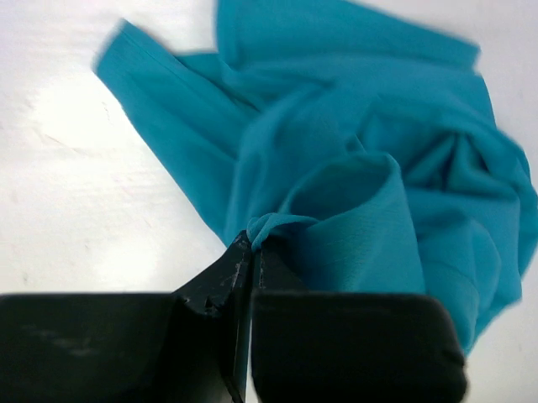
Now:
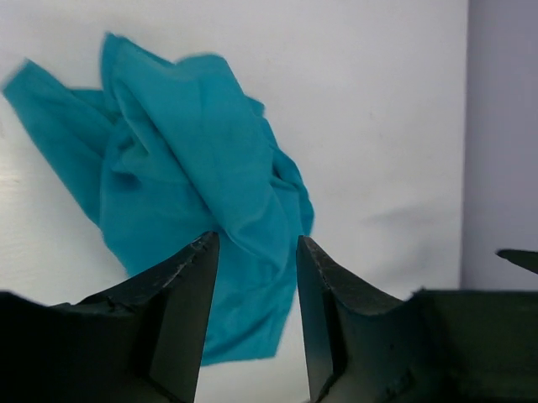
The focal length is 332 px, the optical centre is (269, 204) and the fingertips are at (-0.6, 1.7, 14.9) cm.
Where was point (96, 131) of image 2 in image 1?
[214, 116]
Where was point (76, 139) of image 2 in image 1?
[190, 130]
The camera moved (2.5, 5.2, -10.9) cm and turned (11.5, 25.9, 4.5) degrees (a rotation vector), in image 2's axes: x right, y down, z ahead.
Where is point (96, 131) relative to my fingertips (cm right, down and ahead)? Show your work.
In image 1: (214, 116)
Lens distortion: small
Without the rotation = (214, 116) rotated by (-11.5, -25.9, -4.5) degrees = (33, 187)
Shift in x = 33 - 96 = -63 px
Pixels from centre = 33 - 269 = -236 px
Depth = (focal length * move right - pixels from centre * move ahead) / shift = (332 * 2.5 - (-236) * (-10.9)) / (-63) = (830 - 2572.4) / (-63) = -1742.4 / (-63) = 27.7 cm
Right of the camera ≈ -14.6 cm
Down from the camera ≈ -6.2 cm
From the fingertips = (right, down, depth) - fingertips = (-14.6, -6.2, 27.7) - (-0.6, 1.7, 14.9) = (-14.0, -7.9, 12.8) cm
If I closed now, would that point be between the fingertips? no
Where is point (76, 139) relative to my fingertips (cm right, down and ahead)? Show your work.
In image 1: (190, 130)
Lens distortion: small
Without the rotation = (190, 130) rotated by (-11.5, -25.9, -4.5) degrees = (-2, 204)
Shift in x = -2 - 76 = -78 px
Pixels from centre = -2 - 269 = -271 px
Depth = (focal length * move right - pixels from centre * move ahead) / shift = (332 * 2.5 - (-271) * (-10.9)) / (-78) = (830 - 2953.9) / (-78) = -2123.9 / (-78) = 27.2 cm
Right of the camera ≈ -16.0 cm
Down from the camera ≈ -5.4 cm
From the fingertips = (right, down, depth) - fingertips = (-16.0, -5.4, 27.2) - (-0.6, 1.7, 14.9) = (-15.4, -7.1, 12.3) cm
If I closed now, would that point be between the fingertips? no
